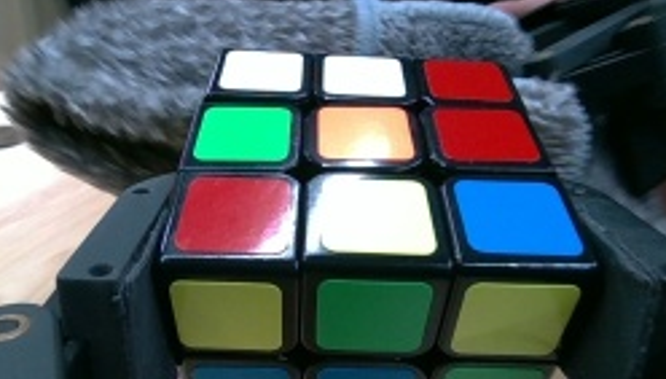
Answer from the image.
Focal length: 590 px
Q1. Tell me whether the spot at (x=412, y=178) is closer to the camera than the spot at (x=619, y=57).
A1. yes

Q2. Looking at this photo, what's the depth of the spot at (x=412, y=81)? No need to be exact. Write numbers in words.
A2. ten centimetres

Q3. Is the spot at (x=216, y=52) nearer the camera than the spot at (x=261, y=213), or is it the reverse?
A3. the spot at (x=261, y=213)

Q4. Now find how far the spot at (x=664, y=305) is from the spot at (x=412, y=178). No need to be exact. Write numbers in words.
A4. four centimetres

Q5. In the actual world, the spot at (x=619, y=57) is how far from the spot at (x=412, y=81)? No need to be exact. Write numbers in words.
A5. seven centimetres

